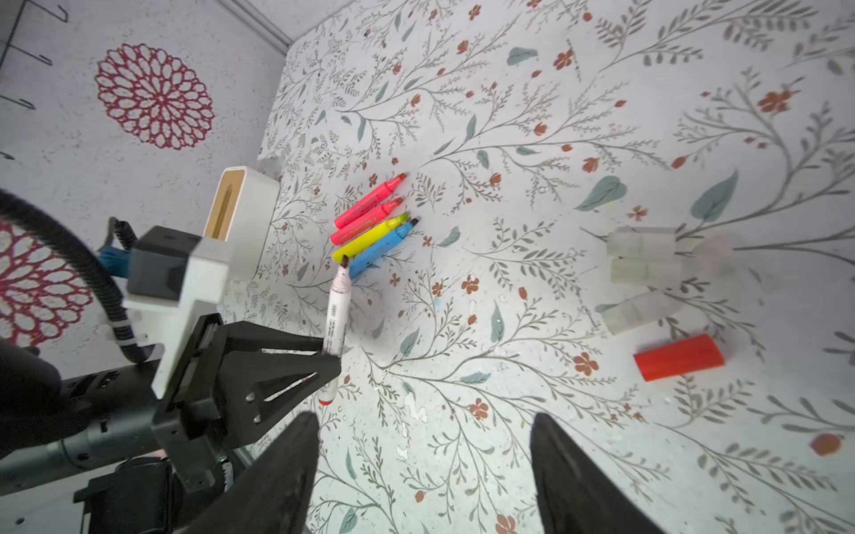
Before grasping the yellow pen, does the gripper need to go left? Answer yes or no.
Yes.
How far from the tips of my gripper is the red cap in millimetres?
About 161mm straight-line.
